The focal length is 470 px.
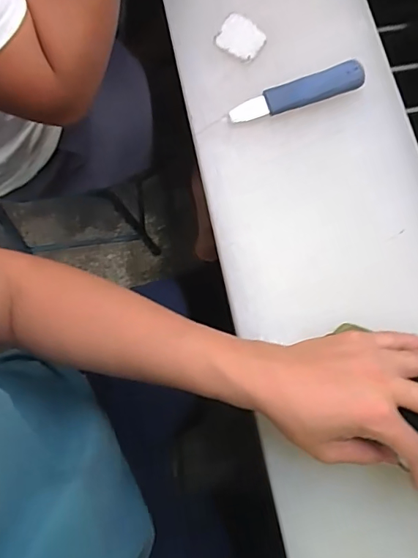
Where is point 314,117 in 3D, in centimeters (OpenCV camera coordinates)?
(11.8, -18.1, 50.7)

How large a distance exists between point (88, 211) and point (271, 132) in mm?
858

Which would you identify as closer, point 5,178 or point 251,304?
point 251,304

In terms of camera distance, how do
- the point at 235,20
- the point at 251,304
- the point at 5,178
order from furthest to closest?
the point at 5,178, the point at 235,20, the point at 251,304

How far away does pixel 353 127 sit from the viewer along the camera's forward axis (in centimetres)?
50.4

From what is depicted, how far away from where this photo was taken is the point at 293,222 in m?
0.484

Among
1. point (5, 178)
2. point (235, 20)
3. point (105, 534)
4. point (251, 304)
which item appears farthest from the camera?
point (5, 178)

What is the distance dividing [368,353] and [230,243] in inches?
6.81

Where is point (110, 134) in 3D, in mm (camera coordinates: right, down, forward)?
(-141, -213, 675)

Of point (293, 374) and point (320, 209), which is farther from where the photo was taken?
point (320, 209)

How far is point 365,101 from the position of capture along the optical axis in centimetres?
51.0

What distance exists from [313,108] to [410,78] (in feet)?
0.624

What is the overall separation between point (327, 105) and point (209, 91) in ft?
0.438

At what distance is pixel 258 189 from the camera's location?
49.1 centimetres

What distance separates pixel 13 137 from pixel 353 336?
476 mm

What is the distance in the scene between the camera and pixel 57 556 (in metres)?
0.291

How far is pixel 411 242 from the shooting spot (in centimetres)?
47.8

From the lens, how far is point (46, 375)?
54.3cm

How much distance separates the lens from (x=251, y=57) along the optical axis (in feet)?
1.705

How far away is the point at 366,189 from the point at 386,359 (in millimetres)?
196

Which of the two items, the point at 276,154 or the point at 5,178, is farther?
the point at 5,178

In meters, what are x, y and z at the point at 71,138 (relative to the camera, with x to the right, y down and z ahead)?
(-0.185, -0.194, 0.631)

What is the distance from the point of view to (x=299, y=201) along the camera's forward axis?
489 mm
